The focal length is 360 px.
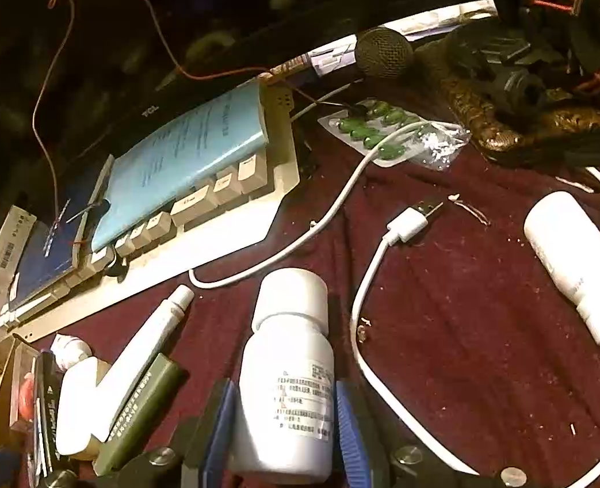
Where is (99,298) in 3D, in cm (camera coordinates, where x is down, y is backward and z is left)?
(4.2, -26.1, 16.8)

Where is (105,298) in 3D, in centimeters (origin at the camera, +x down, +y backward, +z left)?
(4.1, -25.8, 16.0)

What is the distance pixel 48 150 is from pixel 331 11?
12.71 inches

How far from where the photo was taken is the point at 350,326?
0.463ft

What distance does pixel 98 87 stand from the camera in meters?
0.273

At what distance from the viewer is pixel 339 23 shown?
0.809 ft

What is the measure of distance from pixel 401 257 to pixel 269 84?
212 millimetres

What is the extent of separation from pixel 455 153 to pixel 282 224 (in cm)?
10.6

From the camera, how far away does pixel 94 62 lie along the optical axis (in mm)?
253

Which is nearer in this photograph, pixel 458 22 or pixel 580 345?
pixel 580 345

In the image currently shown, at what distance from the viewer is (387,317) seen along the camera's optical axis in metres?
0.137

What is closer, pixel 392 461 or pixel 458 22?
pixel 392 461

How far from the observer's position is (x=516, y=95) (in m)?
0.123

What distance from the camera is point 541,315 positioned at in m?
0.105

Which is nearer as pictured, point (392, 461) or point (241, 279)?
point (392, 461)

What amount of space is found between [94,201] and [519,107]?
0.327 meters

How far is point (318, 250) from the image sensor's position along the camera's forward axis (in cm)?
17.8
